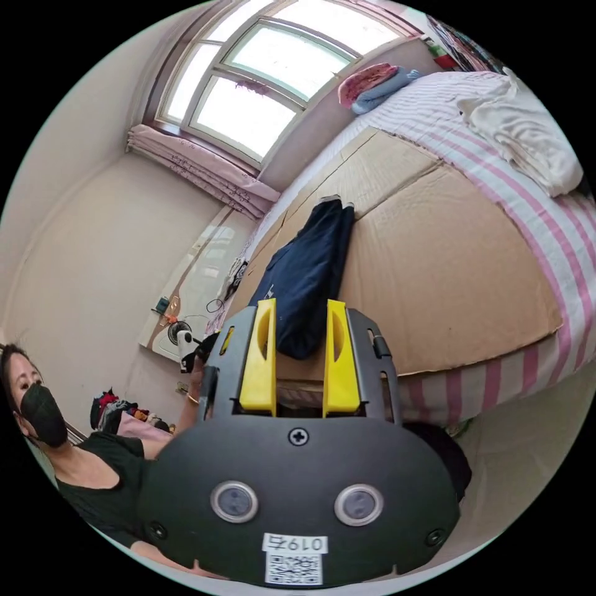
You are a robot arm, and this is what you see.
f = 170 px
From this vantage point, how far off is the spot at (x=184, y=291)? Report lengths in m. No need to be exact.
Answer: 2.0 metres.
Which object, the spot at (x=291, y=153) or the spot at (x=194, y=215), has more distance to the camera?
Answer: The spot at (x=194, y=215).
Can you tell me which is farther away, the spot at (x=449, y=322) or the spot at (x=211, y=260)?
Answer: The spot at (x=211, y=260).
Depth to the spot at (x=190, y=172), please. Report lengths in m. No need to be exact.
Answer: 2.2 metres.
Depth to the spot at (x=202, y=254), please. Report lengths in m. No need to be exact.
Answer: 2.3 metres.
